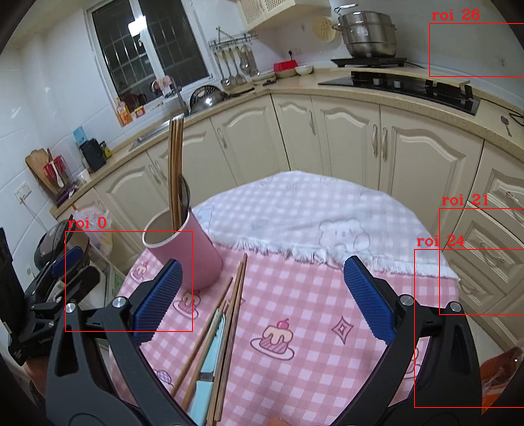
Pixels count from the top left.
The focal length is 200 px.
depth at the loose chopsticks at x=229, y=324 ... 8.6 inches
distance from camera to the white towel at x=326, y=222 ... 12.2 inches
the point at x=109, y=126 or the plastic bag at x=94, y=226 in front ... The plastic bag at x=94, y=226
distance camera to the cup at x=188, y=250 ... 9.5 inches
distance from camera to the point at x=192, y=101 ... 50.4 inches
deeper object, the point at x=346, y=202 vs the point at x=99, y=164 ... The point at x=99, y=164
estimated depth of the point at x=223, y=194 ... 18.3 inches
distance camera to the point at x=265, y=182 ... 17.8 inches
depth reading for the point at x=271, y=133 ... 52.8 inches
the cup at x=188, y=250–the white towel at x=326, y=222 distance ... 8.3 inches
